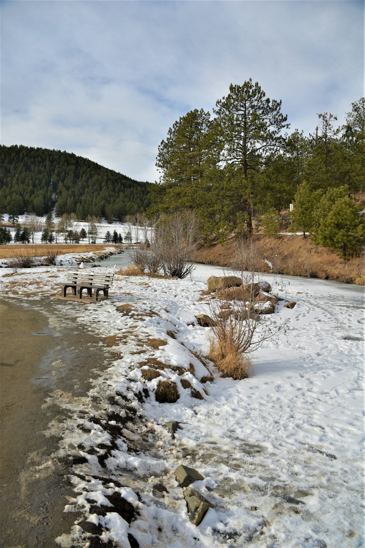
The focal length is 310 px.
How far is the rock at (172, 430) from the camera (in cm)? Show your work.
Opposite edges: (172, 421), (172, 438)
Actual span ≈ 23.1 cm
Apparent span = 438 - 421 = 17 px
Depth = focal length × actual span / apparent span = 310 × 23.1 / 17 = 421.2 cm
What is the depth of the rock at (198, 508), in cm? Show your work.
Opposite edges: (183, 492), (206, 512)
Actual span ≈ 27.0 cm
Apparent span = √((206 - 183)² + (512 - 492)²) = 30 px
Depth = focal length × actual span / apparent span = 310 × 27.0 / 30 = 279.0 cm
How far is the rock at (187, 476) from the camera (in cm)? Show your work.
Opposite edges: (175, 478), (203, 478)
Actual span ≈ 28.3 cm
Apparent span = 203 - 175 = 28 px
Depth = focal length × actual span / apparent span = 310 × 28.3 / 28 = 313.3 cm
